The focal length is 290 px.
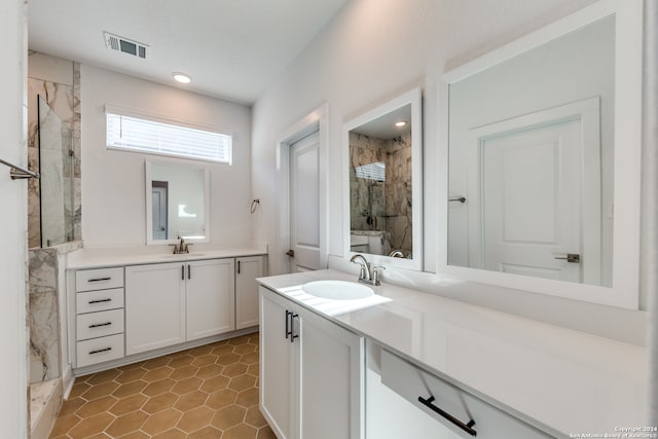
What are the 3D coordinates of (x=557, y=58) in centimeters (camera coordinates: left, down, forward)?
(-82, -58, 105)

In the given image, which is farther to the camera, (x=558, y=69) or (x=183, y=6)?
(x=183, y=6)

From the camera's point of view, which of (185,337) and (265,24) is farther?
(185,337)

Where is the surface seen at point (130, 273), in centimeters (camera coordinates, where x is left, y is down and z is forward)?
(168, 46, 247)

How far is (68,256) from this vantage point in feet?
7.64

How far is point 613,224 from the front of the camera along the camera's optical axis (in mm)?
930

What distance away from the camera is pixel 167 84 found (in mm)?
3070

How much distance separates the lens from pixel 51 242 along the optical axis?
7.13 feet

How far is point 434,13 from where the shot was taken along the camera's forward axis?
1413mm

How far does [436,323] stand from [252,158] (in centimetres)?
304

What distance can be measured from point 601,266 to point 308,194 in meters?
2.01

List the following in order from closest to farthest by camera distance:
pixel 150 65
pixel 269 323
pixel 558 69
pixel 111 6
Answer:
1. pixel 558 69
2. pixel 269 323
3. pixel 111 6
4. pixel 150 65

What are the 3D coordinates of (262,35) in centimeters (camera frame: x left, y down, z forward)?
(52, -145, 231)

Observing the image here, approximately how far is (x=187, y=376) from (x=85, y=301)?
99 cm

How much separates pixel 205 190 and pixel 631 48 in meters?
3.33

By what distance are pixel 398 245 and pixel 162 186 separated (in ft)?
8.50

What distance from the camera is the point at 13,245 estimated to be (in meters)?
0.95

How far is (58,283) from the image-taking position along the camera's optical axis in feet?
6.47

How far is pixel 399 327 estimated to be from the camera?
104 cm

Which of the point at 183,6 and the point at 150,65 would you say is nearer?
the point at 183,6

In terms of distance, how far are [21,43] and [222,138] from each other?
97.6 inches

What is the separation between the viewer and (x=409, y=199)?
1.55 meters

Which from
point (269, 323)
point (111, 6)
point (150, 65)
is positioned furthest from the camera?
point (150, 65)
